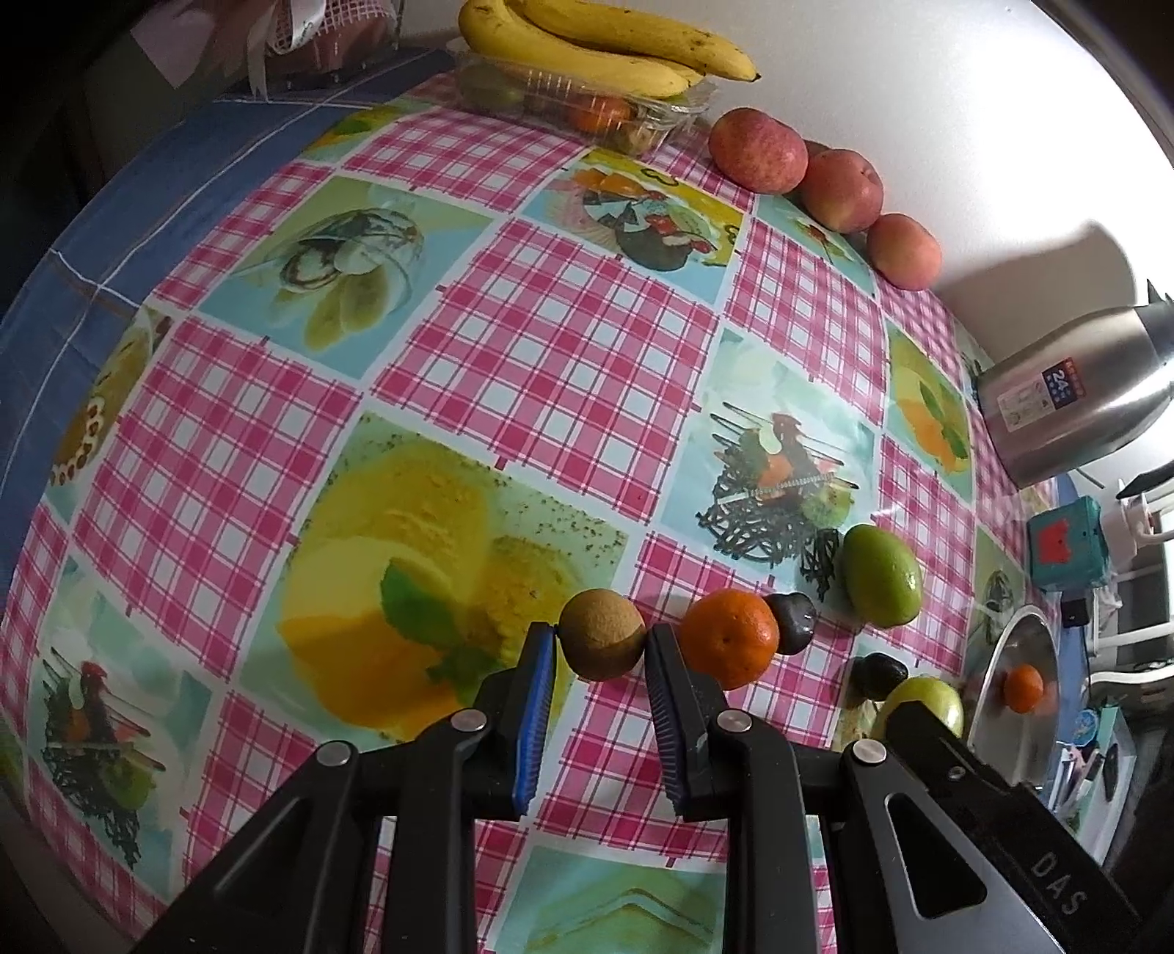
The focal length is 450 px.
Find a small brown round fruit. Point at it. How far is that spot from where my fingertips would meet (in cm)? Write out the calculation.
Where the fingertips would meet: pixel (594, 634), depth ≈ 13.1 cm
Small brown round fruit: pixel (601, 627), depth ≈ 11.7 cm
Ahead = object depth - fingertip depth = 11.7 - 13.1 = -1.4 cm
Right of the fingertips ≈ 0.2 cm
Down from the fingertips ≈ -0.5 cm
Distance = sqrt(ahead^2 + right^2 + down^2) = sqrt((-1.4)^2 + 0.2^2 + (-0.5)^2) = 1.5 cm
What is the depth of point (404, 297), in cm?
17.2
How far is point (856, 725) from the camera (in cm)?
18.4
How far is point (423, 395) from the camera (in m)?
0.164
